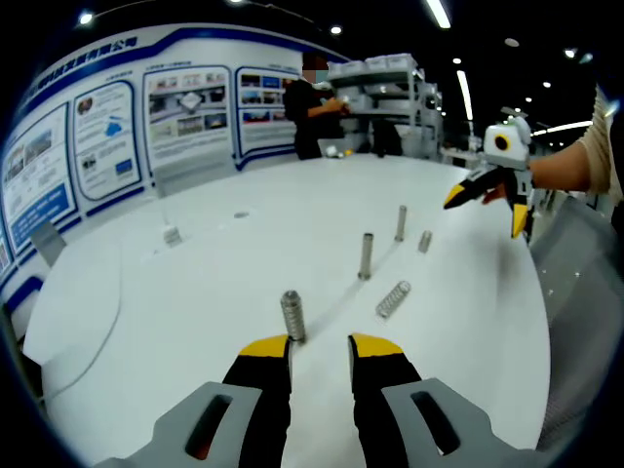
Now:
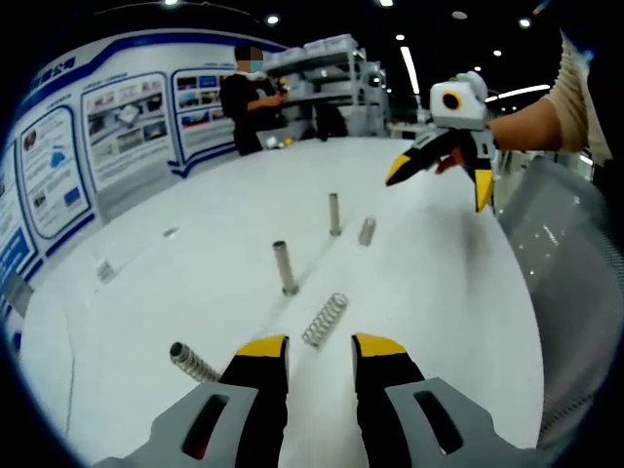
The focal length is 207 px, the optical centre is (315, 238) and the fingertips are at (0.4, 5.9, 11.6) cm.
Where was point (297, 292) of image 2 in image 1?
[369, 279]
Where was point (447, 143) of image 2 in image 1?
[494, 178]
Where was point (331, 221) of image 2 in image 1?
[398, 229]
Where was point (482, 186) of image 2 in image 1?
[517, 218]
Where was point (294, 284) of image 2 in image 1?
[369, 271]
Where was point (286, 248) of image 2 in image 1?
[372, 240]
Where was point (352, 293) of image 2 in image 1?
[413, 285]
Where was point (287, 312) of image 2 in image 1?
[359, 292]
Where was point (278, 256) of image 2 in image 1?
[365, 245]
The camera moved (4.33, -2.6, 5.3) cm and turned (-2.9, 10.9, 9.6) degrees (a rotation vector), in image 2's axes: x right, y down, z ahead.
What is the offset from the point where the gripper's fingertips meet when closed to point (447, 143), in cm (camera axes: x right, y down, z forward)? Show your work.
Match in image 1: (494, 178)
Lens distortion: too large to triangulate
Depth ≈ 21.3 cm
Right of the camera ≈ 17.4 cm
Down from the camera ≈ -12.6 cm
Offset = (right, down, depth) − fingertips = (17.4, -12.6, 21.3) − (0.4, 5.9, 11.6) = (17.0, -18.5, 9.7) cm
Would closing now pinch that exact spot? no
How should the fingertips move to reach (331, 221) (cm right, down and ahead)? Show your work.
Match in image 1: (398, 229)
Lens distortion: too large to triangulate
Depth ≈ 27.8 cm
Right of the camera = (x − centre x) × depth ÷ focal length = (331 − 315) × 27.8 ÷ 207 = 2.1 cm
Down from the camera = (y − centre y) × depth ÷ focal length = (221 − 238) × 27.8 ÷ 207 = -2.3 cm
Offset = (right, down, depth) − fingertips = (2.1, -2.3, 27.8) − (0.4, 5.9, 11.6) = (1.7, -8.2, 16.2) cm
Would closing now pinch that exact spot? no
